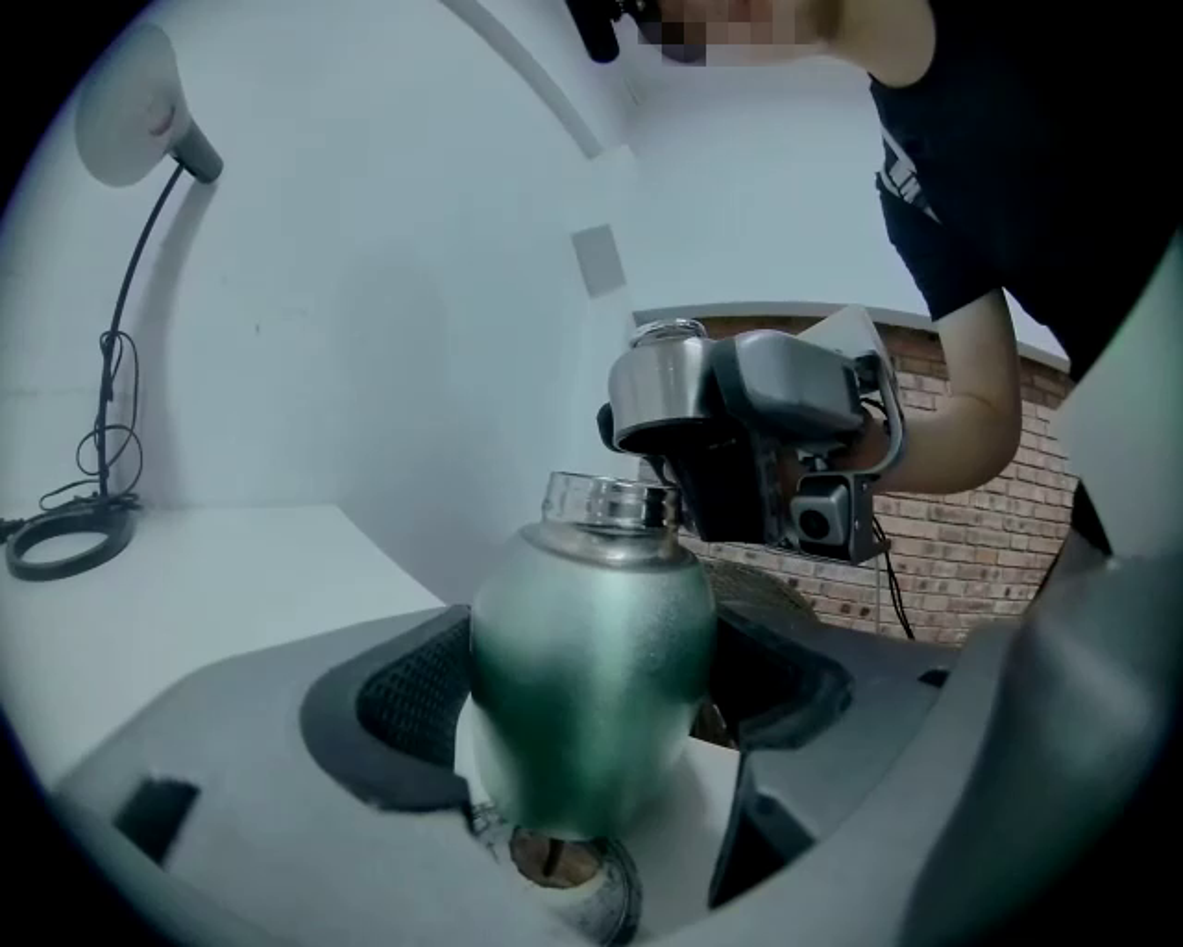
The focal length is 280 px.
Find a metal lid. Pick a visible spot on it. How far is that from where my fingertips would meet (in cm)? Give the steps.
Where the fingertips would meet: at (609, 601), depth ≈ 11.0 cm
Metal lid: at (577, 498), depth ≈ 7.5 cm
Forward = object depth - fingertip depth = 7.5 - 11.0 = -3.5 cm
Right of the fingertips ≈ -1.2 cm
Down from the fingertips ≈ -4.7 cm
Distance = √(forward² + right² + down²) = √((-3.5)² + (-1.2)² + (-4.7)²) = 6.0 cm
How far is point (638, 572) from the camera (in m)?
0.070
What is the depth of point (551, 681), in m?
0.066
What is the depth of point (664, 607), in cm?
7.0
